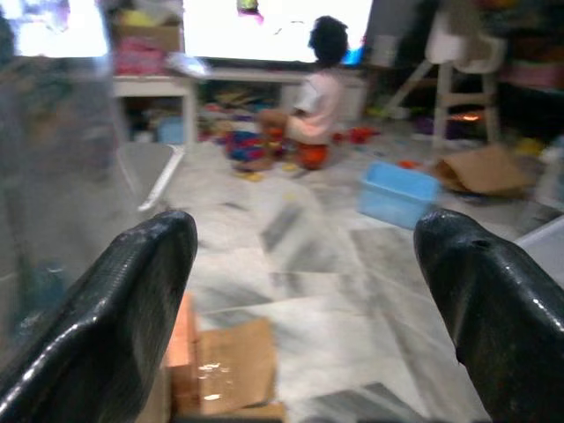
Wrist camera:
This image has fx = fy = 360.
Question: Relative to the camera, is the surface at (495, 273) nearer than the surface at (295, 365)? Reply YES or NO.
Answer: YES

Question: I'd like the distance from the camera to the surface at (244, 354). No need to be exact.
Answer: Looks like 98 cm.

Question: Depth of the surface at (155, 231) from the viewer? No need to be exact.
Answer: Looks like 8 cm.

